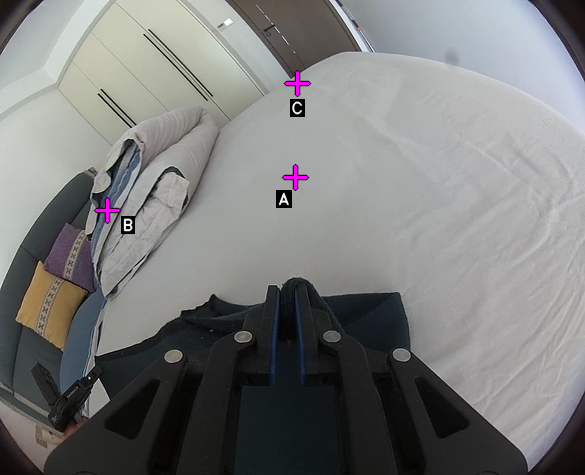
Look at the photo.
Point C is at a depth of 0.860 m.
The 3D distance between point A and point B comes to 0.708 m.
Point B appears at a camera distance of 0.625 m.
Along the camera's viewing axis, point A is 0.390 m out.
